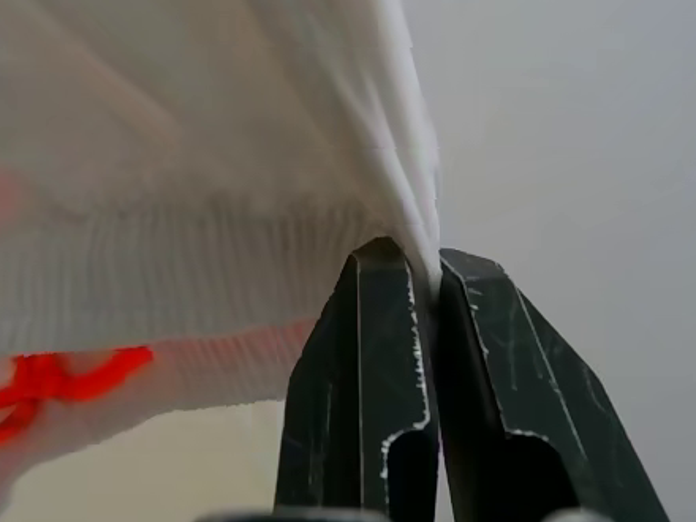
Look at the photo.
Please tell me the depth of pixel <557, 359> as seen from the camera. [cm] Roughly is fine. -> 7 cm.
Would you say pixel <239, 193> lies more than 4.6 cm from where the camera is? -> Yes.
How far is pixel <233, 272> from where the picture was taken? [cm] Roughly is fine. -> 11 cm.
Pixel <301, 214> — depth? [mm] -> 103 mm.
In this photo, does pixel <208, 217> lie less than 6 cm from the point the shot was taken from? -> No.
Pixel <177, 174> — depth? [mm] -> 112 mm.
